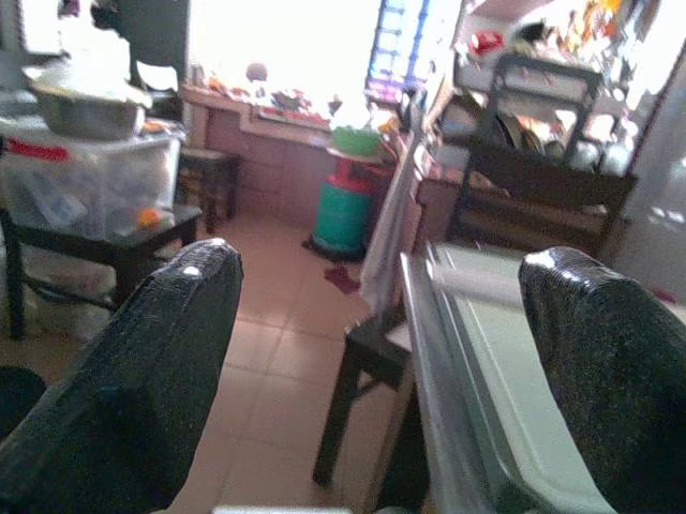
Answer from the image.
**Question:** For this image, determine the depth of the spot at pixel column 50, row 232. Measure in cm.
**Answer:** 105.7 centimetres

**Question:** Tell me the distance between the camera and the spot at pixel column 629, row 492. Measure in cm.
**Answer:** 6.6 centimetres

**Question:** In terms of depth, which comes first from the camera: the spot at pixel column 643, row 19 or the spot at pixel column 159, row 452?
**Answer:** the spot at pixel column 159, row 452

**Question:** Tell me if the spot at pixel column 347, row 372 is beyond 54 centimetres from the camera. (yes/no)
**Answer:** yes

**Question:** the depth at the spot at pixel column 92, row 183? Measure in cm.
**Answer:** 101.4 centimetres

